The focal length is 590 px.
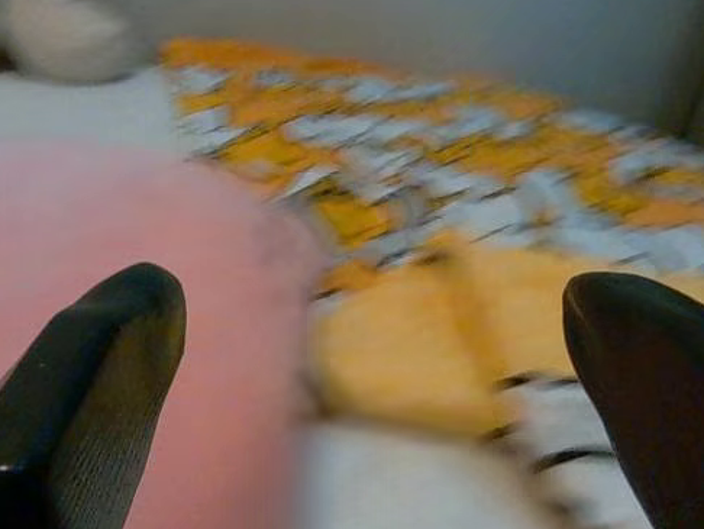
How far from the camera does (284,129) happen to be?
2.612 feet

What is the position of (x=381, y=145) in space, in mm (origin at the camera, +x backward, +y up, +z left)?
(-784, 158, -38)

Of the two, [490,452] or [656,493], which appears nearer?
[656,493]

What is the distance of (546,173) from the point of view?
0.76 meters

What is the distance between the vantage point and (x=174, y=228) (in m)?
0.26

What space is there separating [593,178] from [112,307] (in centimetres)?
77.9

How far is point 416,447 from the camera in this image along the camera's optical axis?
0.33 m

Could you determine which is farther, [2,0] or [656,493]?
[2,0]

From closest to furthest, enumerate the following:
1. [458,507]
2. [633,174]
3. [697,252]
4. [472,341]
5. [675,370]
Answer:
1. [675,370]
2. [458,507]
3. [472,341]
4. [697,252]
5. [633,174]

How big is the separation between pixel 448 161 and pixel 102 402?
2.355 feet

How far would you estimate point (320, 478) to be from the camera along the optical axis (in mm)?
307

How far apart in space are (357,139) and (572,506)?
0.59 metres

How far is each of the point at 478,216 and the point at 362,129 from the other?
304 mm

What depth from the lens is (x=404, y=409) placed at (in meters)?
0.34

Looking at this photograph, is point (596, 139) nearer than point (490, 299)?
No

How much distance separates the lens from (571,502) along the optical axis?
0.950ft

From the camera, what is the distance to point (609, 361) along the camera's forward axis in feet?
0.31

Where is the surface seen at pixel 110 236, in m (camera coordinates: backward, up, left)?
(-0.238, 0.011, 0.099)

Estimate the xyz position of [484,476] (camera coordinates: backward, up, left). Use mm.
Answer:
(-320, -111, -69)

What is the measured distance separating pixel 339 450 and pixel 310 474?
2.3cm

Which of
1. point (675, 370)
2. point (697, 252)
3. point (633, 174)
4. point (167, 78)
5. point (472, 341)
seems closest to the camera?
point (675, 370)

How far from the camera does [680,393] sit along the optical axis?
0.253 feet

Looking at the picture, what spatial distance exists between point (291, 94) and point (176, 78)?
7.80 inches
